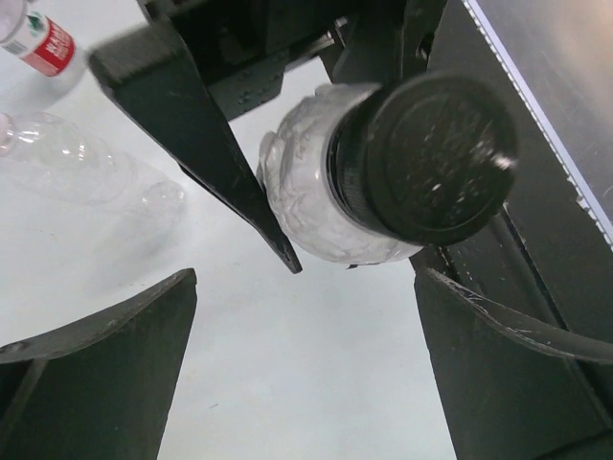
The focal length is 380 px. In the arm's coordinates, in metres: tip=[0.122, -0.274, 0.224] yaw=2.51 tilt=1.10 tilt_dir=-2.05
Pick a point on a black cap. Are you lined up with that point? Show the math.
Black cap: pixel (422, 158)
Where the gripper would land if it went straight down: (373, 293)
Gap right in the image: about 0.046 m
Gap up in the image: about 0.014 m
Image right, in the arm's axes = (cos(yaw), sin(yaw)) = (cos(2.51), sin(2.51)) = (-0.807, 0.590)
Image up, in the arm's axes = (-sin(yaw), cos(yaw)) = (-0.590, -0.807)
Move = gap right * image right + gap up * image up = 0.046 * (-0.807, 0.590) + 0.014 * (-0.590, -0.807) = (-0.045, 0.016) m
New position = tip + move = (0.122, -0.274) + (-0.045, 0.016) = (0.077, -0.258) m
Length of the move = sqrt((-0.045)^2 + 0.016^2) = 0.048 m
Lined up (within 0.02 m)? 0.048 >= 0.02, so no
